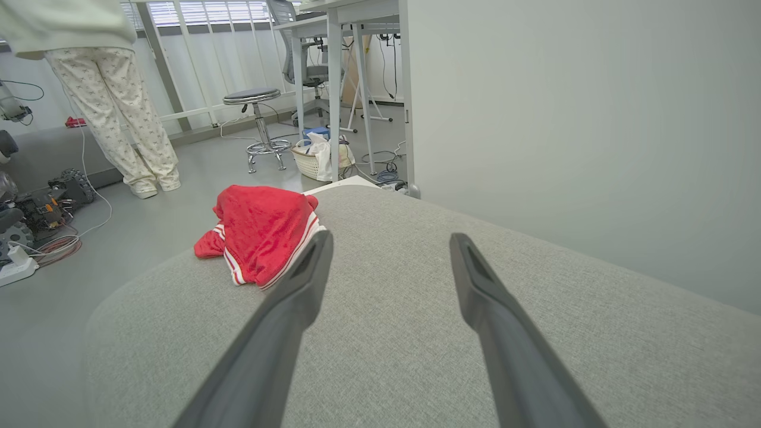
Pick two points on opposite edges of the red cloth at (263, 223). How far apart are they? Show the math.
Physical size: about 12.5 cm
Opposite edges: (230, 270), (286, 191)
Size in the image = sqrt((286 - 230)^2 + (270 - 191)^2) = 97 px
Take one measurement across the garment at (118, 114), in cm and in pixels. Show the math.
Physical size: about 30.1 cm
Opposite edges: (92, 131), (148, 97)
Size in the image = sqrt((148 - 92)^2 + (131 - 97)^2) = 66 px
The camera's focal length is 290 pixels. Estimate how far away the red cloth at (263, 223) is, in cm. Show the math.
Depth = focal length * physical size / size in the image = 290 * 12.5 / 97 = 37.4 cm
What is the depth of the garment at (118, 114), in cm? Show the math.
Depth = focal length * physical size / size in the image = 290 * 30.1 / 66 = 132.3 cm
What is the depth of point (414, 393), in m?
0.230
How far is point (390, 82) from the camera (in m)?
2.727
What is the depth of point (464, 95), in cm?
63.2
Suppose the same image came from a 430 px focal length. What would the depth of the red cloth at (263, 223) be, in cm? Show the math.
Depth = focal length * physical size / size in the image = 430 * 12.5 / 97 = 55.4 cm
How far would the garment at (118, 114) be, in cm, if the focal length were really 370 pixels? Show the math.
Depth = focal length * physical size / size in the image = 370 * 30.1 / 66 = 168.7 cm
